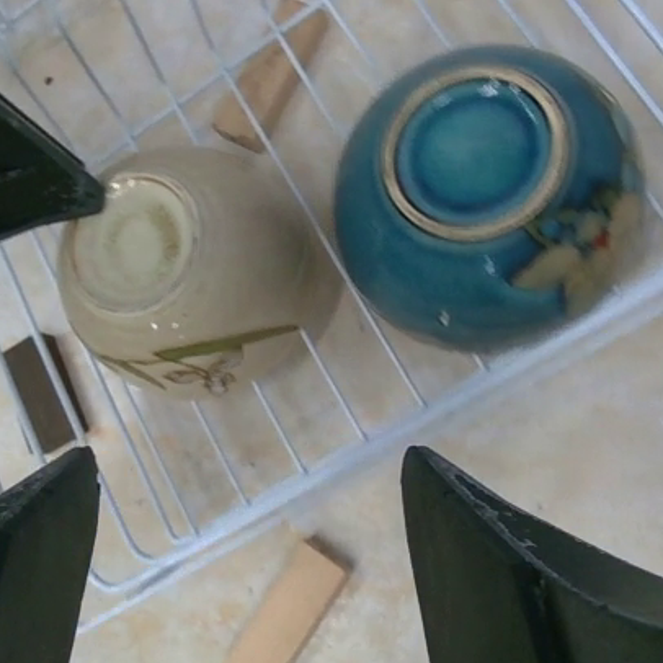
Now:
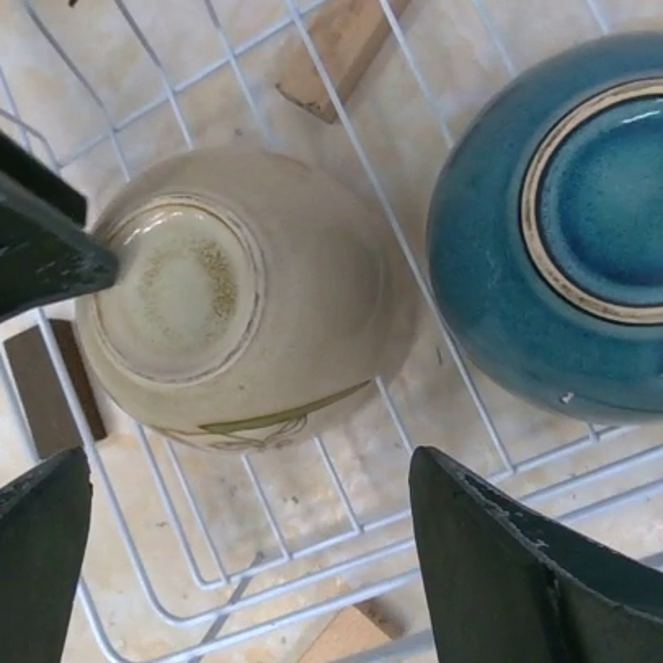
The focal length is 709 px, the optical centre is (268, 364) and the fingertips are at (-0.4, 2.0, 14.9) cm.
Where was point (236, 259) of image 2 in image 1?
[178, 213]
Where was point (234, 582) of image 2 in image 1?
[202, 535]
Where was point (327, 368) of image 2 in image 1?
[256, 304]
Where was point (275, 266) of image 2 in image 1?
[208, 217]
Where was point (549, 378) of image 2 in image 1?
[428, 305]
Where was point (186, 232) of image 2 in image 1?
[141, 199]
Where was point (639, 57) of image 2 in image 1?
[459, 60]
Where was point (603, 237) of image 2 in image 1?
[444, 182]
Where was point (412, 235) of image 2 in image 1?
[325, 225]
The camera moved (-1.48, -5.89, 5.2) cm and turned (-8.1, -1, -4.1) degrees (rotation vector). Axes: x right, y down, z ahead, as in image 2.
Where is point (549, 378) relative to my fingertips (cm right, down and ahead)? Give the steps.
In image 1: (428, 305)
Lens distortion: small
Corrected for the turn = (428, 305) rotated by (8.1, 1, 4.1) degrees = (452, 214)
Disparity in y = 214 - 378 = -164 px
Pixels from centre = 214 - 364 = -150 px
Depth = (focal length * move down - pixels from centre * move ahead) / disparity = (709 * (-5.89) - (-150) * 5.2) / (-164) = (-4176.01 - (-780)) / (-164) = -3396.01 / (-164) = 20.7 cm
Right of the camera = (x - centre x) * depth / focal length = (549 - 268) * 20.7 / 709 = 8.2 cm
Down from the camera = (y - centre y) * depth / focal length = (378 - 364) * 20.7 / 709 = 0.4 cm
From the fingertips = (right, down, depth) - fingertips = (8.2, 0.4, 20.7) - (-0.4, 2.0, 14.9) = (8.6, -1.6, 5.8) cm
If I closed now, would that point be between the fingertips? no
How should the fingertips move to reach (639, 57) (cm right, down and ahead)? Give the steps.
In image 1: (459, 60)
Lens distortion: small
Corrected for the turn = (459, 60) rotated by (8.1, 1, 4.1) degrees = (514, -53)
Disparity in x = 514 - 639 = -125 px
Pixels from centre = 514 - 268 = 246 px
Depth = (focal length * move right - pixels from centre * move ahead) / disparity = (709 * (-1.48) - 246 * 5.2) / (-125) = (-1049.32 - 1279.2) / (-125) = -2328.52 / (-125) = 18.6 cm
Right of the camera: about 9.9 cm
Down from the camera: about -8.1 cm
From the fingertips = (right, down, depth) - fingertips = (9.9, -8.1, 18.6) - (-0.4, 2.0, 14.9) = (10.3, -10.1, 3.7) cm
If I closed now, would that point be between the fingertips? no
